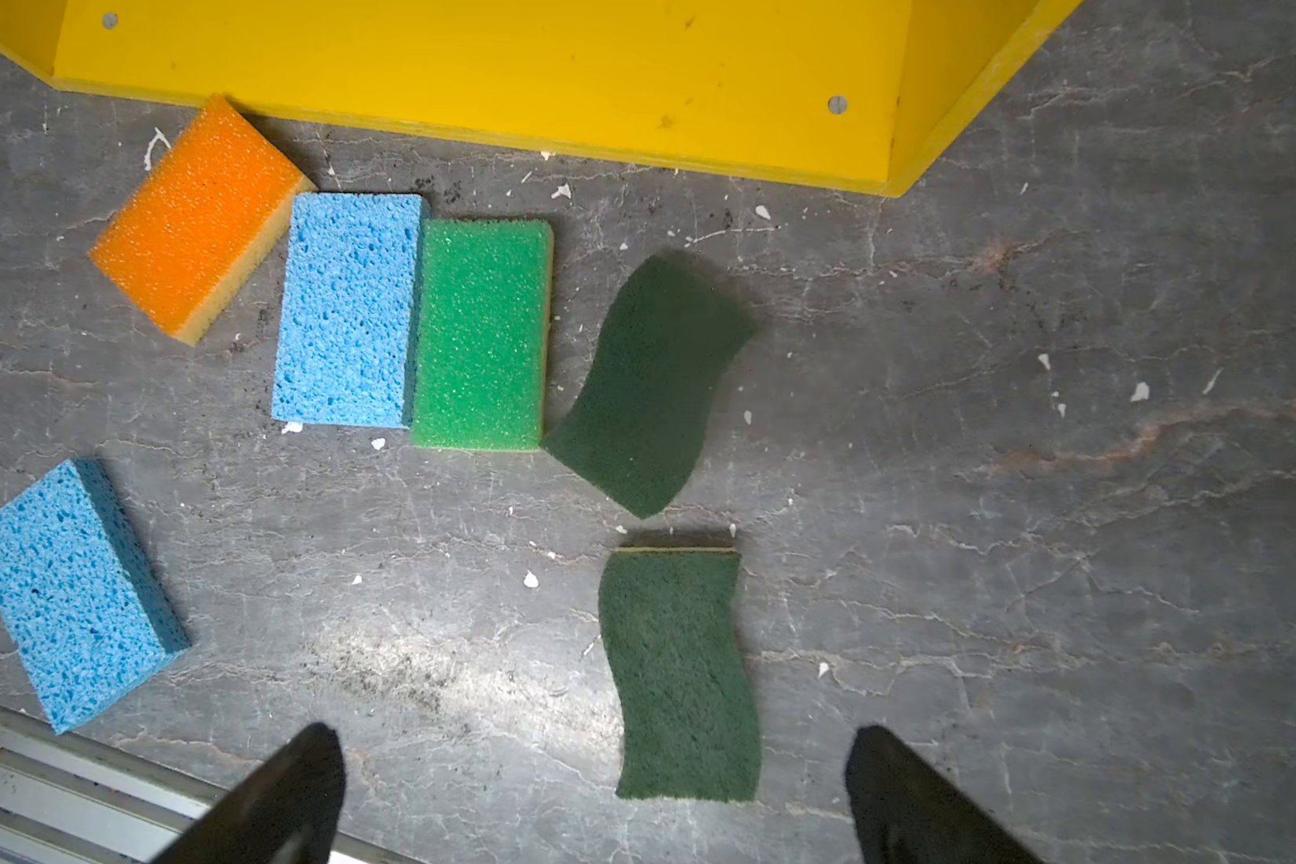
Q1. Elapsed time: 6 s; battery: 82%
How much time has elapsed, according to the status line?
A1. 6 seconds

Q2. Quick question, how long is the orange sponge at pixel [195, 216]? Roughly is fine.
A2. 11 cm

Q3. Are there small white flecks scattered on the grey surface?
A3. Yes, there are several.

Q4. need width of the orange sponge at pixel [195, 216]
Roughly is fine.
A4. 8 cm

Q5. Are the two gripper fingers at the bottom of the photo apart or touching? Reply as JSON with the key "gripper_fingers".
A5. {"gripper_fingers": "apart"}

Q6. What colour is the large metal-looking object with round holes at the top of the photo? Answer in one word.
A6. Yellow

